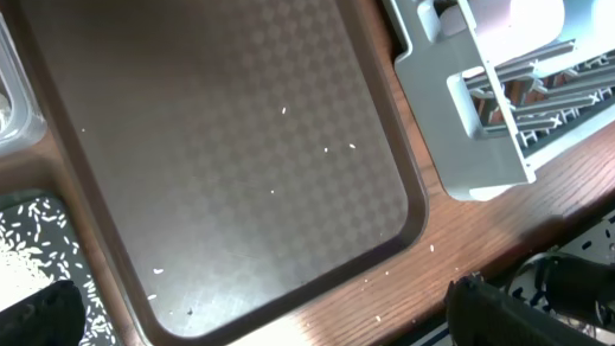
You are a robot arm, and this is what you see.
Question: Distance of the brown tray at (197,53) from the gripper fingertips?
Answer: 29.0 centimeters.

